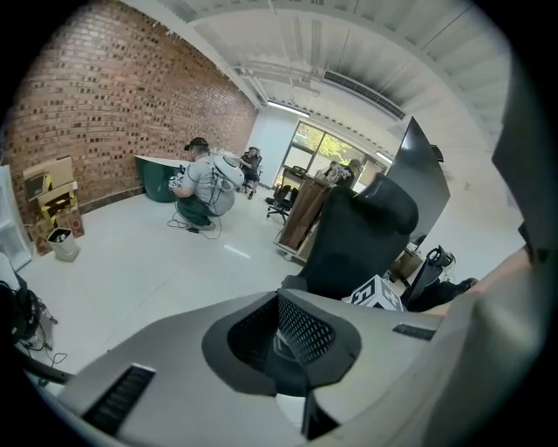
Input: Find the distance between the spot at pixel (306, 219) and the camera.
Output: around 1.65 m
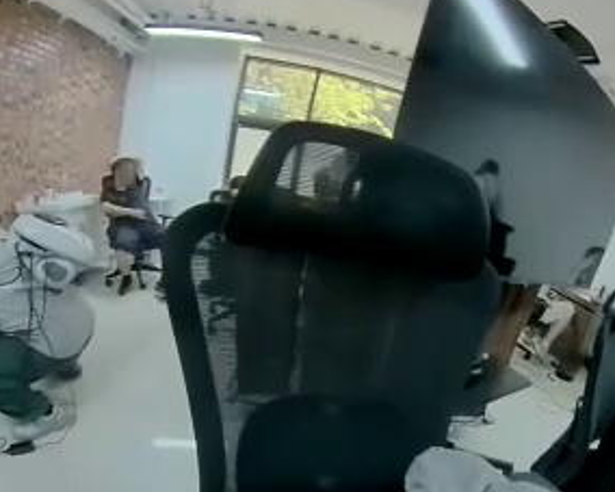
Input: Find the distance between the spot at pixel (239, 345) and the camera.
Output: around 0.45 m
